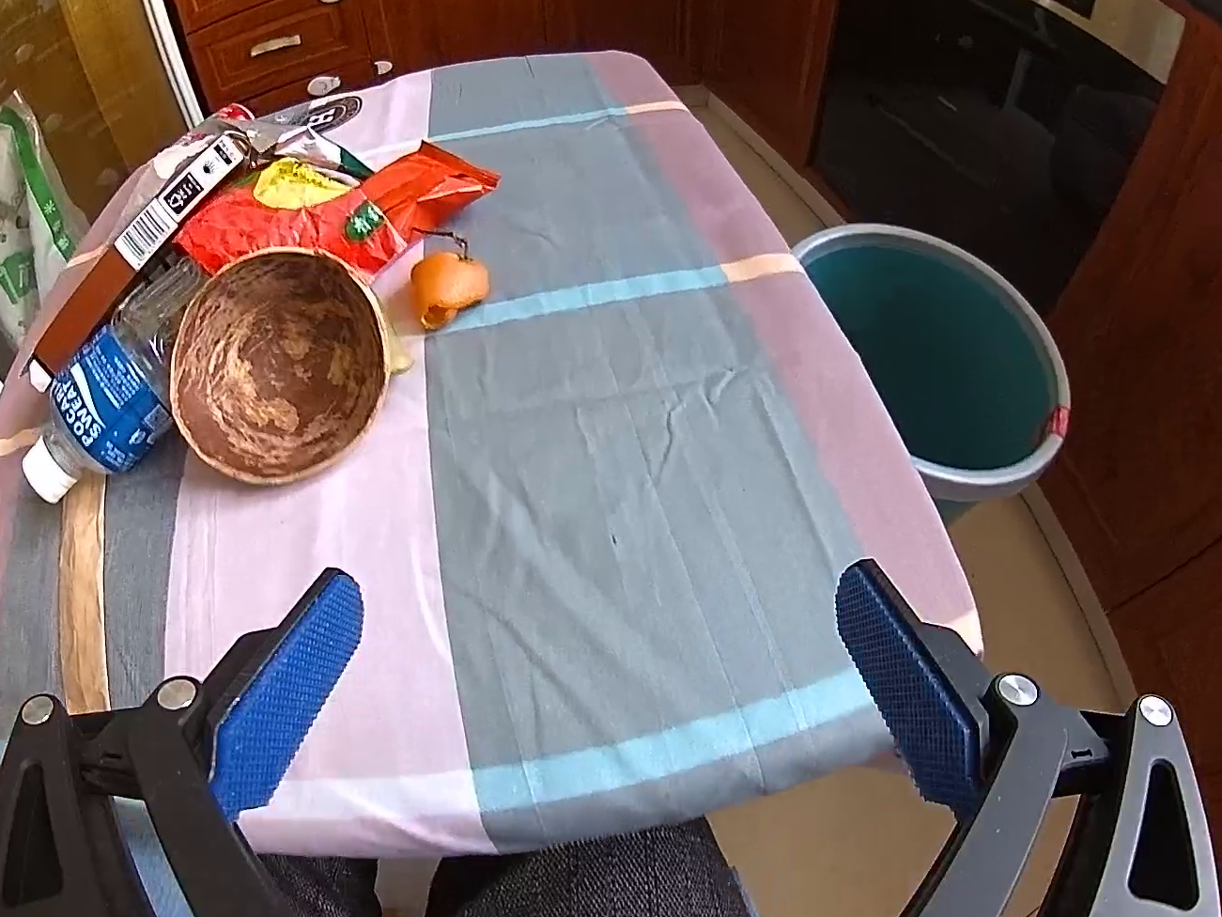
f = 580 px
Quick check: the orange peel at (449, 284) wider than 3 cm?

yep

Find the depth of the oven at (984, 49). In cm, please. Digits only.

51.5

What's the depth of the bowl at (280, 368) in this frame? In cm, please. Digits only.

24.2

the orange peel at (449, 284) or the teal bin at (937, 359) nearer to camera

orange peel

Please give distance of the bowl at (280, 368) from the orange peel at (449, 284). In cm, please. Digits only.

9.2

